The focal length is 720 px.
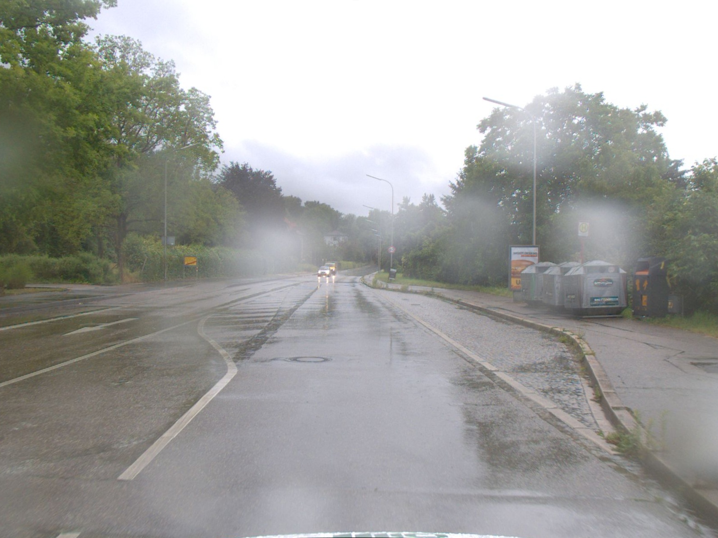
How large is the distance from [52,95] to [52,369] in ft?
50.4

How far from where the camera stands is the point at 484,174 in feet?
143

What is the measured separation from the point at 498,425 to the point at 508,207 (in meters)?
37.8

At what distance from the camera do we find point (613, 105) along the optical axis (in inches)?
1840

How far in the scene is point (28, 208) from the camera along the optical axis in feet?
95.6

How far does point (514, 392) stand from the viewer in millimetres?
9148

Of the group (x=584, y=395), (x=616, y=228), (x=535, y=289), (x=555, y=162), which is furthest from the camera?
(x=555, y=162)

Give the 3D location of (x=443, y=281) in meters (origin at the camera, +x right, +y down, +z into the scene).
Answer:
(5.88, 0.82, 50.67)

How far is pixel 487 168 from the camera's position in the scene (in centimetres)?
4317

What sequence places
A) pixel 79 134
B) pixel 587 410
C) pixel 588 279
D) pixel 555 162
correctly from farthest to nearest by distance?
pixel 555 162
pixel 79 134
pixel 588 279
pixel 587 410

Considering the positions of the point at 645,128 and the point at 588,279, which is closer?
the point at 588,279

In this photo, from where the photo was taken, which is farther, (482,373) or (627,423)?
(482,373)

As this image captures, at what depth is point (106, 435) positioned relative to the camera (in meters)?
6.40

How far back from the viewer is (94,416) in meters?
7.17

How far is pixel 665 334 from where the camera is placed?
16.0 metres

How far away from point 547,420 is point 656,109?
40.2 m

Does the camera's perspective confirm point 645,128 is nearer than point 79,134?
No

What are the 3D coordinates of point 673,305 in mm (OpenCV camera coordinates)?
(8298, 918, 19218)

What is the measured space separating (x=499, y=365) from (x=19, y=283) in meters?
28.6

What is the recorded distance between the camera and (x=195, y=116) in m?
68.4

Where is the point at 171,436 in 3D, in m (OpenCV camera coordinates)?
(-1.67, 1.41, 6.42)

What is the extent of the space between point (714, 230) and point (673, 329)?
498cm

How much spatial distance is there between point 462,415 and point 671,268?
14549mm
